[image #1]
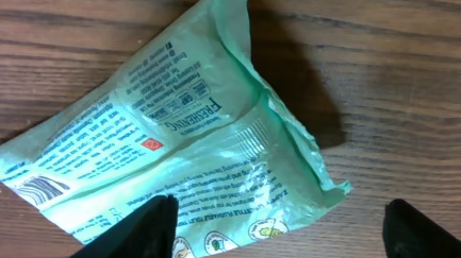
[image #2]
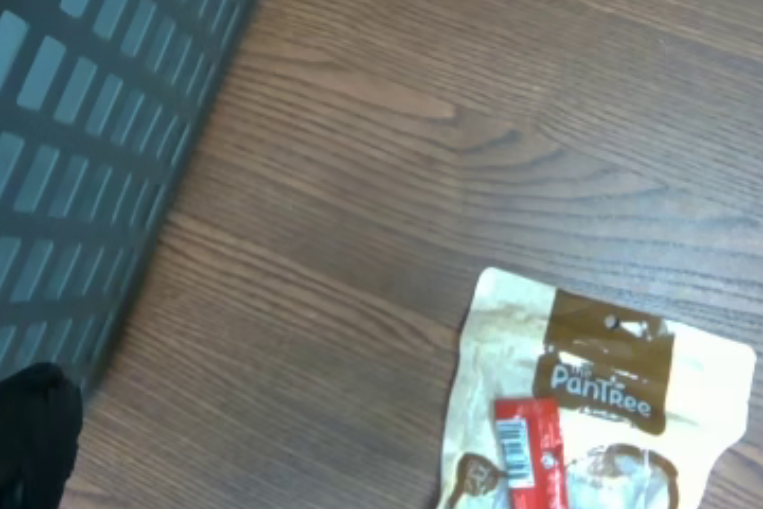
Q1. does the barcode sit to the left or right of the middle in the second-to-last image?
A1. left

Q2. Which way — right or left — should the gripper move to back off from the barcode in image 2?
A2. left

